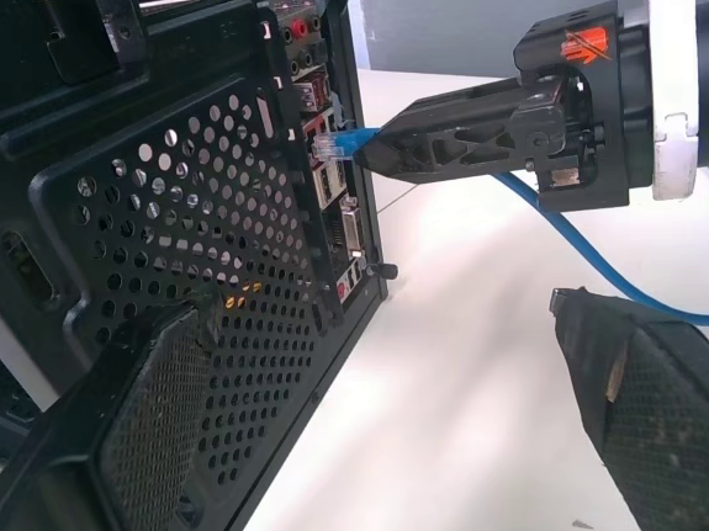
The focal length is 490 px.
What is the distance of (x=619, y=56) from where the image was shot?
0.432 feet

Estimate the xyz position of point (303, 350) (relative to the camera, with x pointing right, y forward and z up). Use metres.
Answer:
(-0.024, 0.228, -0.040)

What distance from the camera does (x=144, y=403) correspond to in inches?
2.63

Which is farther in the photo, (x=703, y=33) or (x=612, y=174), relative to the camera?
(x=612, y=174)

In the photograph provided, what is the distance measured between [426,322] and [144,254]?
0.185m

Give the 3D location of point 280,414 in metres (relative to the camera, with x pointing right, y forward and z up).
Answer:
(-0.033, 0.217, -0.067)

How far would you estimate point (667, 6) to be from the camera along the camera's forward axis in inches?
4.76

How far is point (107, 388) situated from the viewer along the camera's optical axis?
0.212 ft

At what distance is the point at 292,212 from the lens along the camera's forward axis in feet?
0.666

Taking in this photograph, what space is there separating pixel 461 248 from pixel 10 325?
0.908 feet

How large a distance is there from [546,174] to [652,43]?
0.044 metres

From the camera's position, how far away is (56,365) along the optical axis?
0.115 m

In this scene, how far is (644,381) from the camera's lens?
7.1cm

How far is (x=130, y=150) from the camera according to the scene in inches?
4.99

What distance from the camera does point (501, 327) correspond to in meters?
0.273

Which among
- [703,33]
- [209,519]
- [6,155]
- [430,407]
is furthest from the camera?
[430,407]

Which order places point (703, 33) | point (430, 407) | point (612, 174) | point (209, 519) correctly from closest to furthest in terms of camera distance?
1. point (703, 33)
2. point (612, 174)
3. point (209, 519)
4. point (430, 407)

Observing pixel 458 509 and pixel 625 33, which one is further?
pixel 458 509

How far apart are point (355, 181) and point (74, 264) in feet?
0.527

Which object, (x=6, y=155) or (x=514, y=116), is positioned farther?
(x=514, y=116)

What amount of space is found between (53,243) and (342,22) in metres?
0.167

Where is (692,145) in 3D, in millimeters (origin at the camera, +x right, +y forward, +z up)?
(89, 128, 32)

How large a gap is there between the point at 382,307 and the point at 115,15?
222 mm
